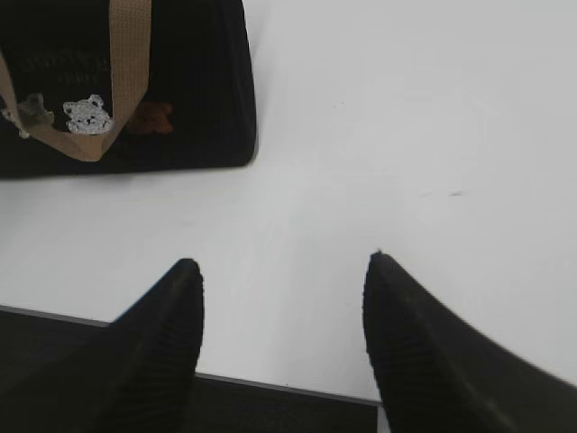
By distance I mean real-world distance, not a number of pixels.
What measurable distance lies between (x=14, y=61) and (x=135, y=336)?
324mm

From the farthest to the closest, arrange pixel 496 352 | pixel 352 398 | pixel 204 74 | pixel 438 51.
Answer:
pixel 438 51 → pixel 204 74 → pixel 352 398 → pixel 496 352

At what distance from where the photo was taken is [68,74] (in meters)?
0.333

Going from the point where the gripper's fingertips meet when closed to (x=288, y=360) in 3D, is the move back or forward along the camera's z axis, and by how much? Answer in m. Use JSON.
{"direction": "forward", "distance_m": 0.194}

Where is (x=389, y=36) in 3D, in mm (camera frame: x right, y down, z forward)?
(112, -184, 501)

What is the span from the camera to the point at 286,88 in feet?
1.517

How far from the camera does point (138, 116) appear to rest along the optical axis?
1.172ft

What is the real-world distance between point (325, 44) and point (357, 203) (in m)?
0.211

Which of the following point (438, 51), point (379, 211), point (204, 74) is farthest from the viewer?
point (438, 51)

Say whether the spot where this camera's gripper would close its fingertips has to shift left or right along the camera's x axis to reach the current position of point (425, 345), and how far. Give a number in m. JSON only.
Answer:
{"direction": "right", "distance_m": 0.025}

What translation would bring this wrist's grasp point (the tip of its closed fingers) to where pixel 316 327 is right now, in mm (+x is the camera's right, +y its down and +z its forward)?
(21, 68, 206)

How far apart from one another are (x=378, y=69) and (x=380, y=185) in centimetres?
14.9

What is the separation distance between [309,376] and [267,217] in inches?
5.22

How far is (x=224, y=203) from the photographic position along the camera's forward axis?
15.29 inches

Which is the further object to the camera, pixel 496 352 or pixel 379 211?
pixel 379 211

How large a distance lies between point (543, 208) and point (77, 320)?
15.17 inches

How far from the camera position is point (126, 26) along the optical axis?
0.298 meters

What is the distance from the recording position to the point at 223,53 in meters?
0.327

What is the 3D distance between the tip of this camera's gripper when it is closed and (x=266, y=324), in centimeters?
22.0

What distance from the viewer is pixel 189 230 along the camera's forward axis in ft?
1.231

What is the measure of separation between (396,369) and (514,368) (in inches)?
1.19

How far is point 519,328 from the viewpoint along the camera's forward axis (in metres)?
0.321

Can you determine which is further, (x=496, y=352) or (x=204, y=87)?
(x=204, y=87)

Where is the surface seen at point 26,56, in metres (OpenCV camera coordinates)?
(-0.191, -0.104, 0.322)

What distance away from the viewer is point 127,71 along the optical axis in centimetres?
32.0

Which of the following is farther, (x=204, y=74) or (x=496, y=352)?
(x=204, y=74)

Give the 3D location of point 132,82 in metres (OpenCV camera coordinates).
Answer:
(-0.116, -0.086, 0.326)
